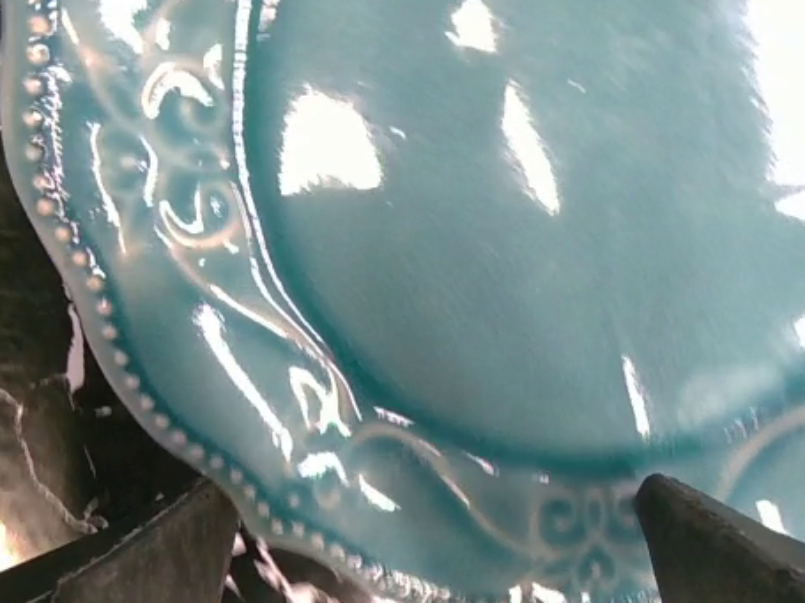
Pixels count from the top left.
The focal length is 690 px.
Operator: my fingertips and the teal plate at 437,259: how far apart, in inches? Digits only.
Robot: 2.0
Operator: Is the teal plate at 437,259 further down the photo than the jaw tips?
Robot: no
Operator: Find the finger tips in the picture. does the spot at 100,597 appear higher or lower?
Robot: lower
